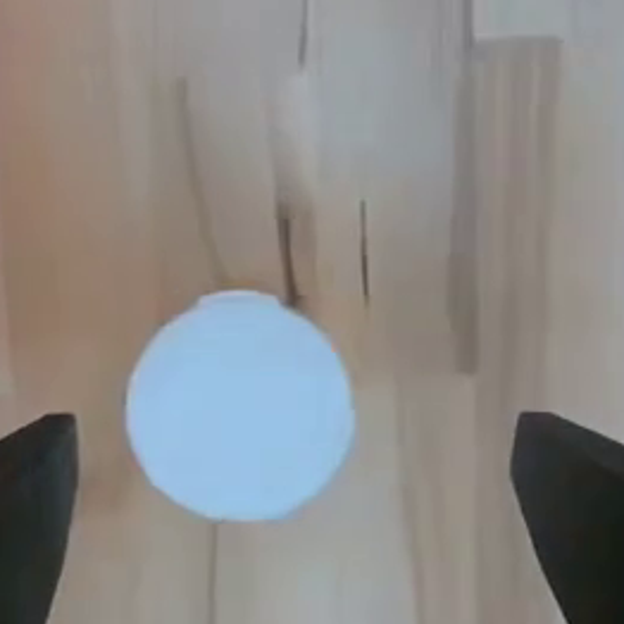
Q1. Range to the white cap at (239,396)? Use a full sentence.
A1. The distance from the camera to the white cap at (239,396) is 15.2 centimetres.

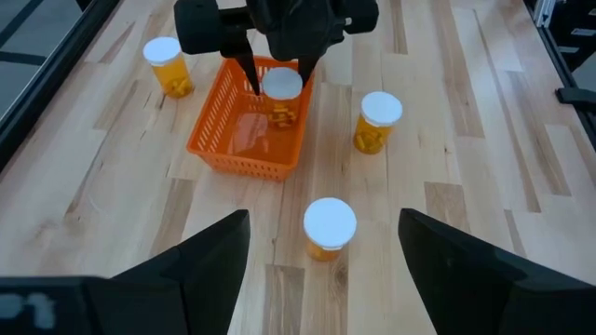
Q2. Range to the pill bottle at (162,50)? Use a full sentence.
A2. The distance from the camera to the pill bottle at (162,50) is 36.0 centimetres.

